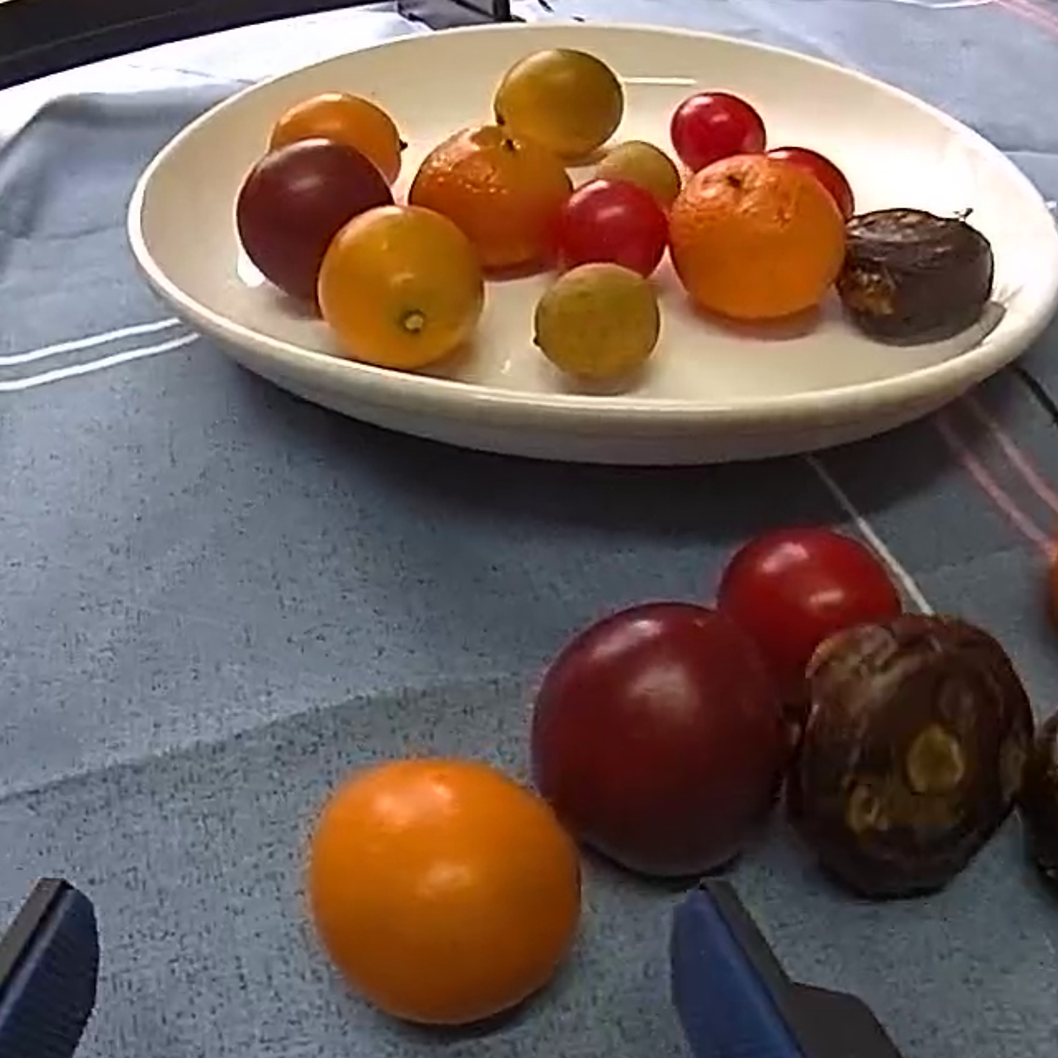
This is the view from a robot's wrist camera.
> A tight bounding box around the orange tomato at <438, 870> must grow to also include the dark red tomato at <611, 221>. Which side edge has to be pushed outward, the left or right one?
Right.
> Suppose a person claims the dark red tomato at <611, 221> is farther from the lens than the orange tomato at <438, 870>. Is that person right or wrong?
Right.
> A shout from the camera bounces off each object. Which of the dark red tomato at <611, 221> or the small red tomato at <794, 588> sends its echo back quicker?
The small red tomato.
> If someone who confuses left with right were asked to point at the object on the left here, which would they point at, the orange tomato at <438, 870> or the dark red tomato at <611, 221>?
The dark red tomato.
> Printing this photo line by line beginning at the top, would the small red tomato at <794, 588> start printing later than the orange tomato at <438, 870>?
No.
